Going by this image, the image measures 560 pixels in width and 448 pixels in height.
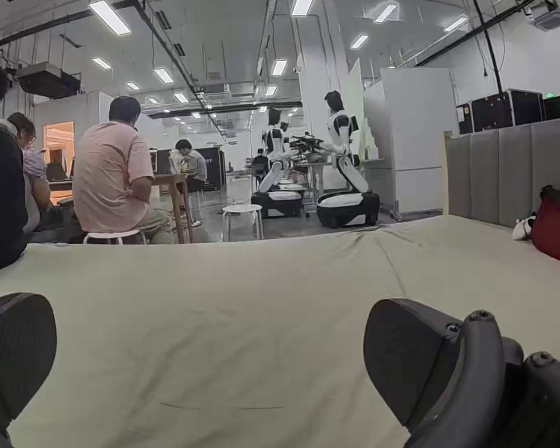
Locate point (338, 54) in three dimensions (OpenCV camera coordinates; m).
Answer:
(1.493, -3.656, 5.479)

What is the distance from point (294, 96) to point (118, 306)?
8351 mm

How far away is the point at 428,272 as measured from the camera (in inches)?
26.22

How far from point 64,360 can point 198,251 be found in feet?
2.156

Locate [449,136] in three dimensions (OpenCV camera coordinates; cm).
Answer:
(79.7, -34.6, 112.9)

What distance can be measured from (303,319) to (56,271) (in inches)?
29.00

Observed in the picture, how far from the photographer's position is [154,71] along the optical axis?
6719 mm

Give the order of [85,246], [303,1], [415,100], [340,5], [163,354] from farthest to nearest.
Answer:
[340,5]
[303,1]
[415,100]
[85,246]
[163,354]

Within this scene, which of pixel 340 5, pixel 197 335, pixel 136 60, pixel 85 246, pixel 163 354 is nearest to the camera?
pixel 163 354

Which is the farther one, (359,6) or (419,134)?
(359,6)

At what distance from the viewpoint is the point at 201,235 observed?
3180 millimetres

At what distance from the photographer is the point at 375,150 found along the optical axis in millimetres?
3554

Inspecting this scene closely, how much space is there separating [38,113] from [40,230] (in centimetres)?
686.8

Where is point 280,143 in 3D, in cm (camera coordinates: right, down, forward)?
(3.0, -107.8, 374.0)

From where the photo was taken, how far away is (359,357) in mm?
400

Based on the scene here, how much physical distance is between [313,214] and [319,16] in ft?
15.586

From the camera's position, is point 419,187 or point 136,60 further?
point 136,60

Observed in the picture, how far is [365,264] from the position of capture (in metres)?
0.782

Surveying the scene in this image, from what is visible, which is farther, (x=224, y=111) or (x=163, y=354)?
(x=224, y=111)

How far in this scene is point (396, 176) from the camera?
10.322ft

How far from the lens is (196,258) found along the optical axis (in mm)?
898

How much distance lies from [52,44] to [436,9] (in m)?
10.714

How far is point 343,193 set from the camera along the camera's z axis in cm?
332.3
